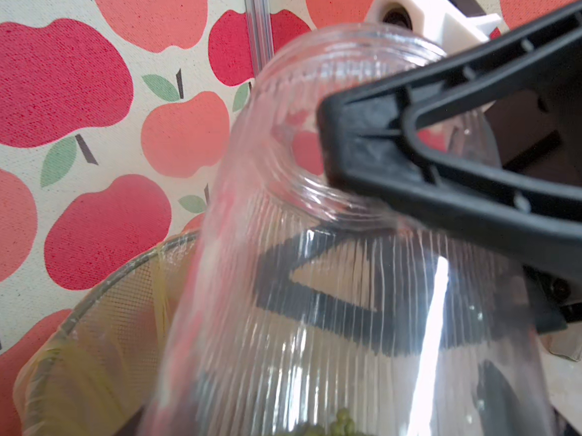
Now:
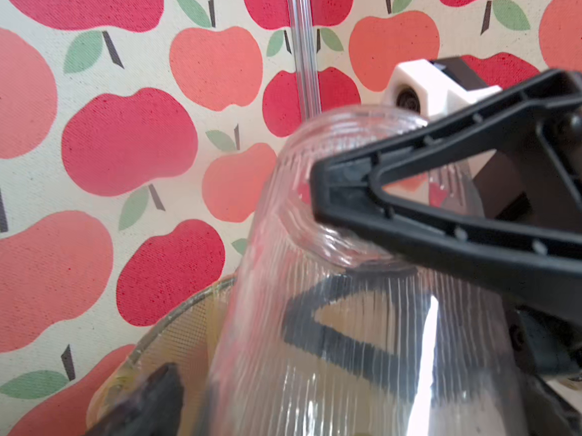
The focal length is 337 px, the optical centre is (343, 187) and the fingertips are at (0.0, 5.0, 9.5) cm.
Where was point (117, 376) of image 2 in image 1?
[48, 348]
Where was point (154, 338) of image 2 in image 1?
[91, 306]
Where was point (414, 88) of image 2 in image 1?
[406, 7]
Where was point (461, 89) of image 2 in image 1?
[460, 14]
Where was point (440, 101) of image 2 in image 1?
[436, 28]
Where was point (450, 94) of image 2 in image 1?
[447, 19]
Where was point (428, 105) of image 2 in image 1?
[423, 31]
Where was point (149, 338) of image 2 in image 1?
[85, 306]
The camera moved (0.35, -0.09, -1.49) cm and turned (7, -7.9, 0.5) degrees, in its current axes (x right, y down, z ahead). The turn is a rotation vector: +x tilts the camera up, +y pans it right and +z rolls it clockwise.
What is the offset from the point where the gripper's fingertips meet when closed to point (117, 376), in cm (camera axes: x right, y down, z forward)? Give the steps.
In image 1: (48, 348)
Lens distortion: small
Without the rotation = (48, 348) rotated by (-7, 7.9, -0.5) degrees = (108, 384)
Parallax in x = 108 - 117 = -9 px, too small to triangulate
Estimated depth: about 25.4 cm
Right of the camera: about -17.1 cm
Down from the camera: about 13.3 cm
From the fingertips = (right, down, depth) - fingertips = (-17.1, 13.3, 25.4) - (0.0, 5.0, 9.5) = (-17.1, 8.3, 15.9) cm
Is that point where the fingertips would close? no
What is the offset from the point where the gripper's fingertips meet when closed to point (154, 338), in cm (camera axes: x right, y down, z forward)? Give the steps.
In image 1: (91, 306)
Lens distortion: small
Without the rotation = (91, 306) rotated by (-7, 7.9, -0.5) degrees = (148, 344)
Parallax in x = 148 - 154 = -6 px, too small to triangulate
Estimated depth: about 29.4 cm
Right of the camera: about -16.5 cm
Down from the camera: about 12.4 cm
From the fingertips = (right, down, depth) - fingertips = (-16.5, 12.4, 29.4) - (0.0, 5.0, 9.5) = (-16.5, 7.4, 19.9) cm
Is that point where the fingertips would close? no
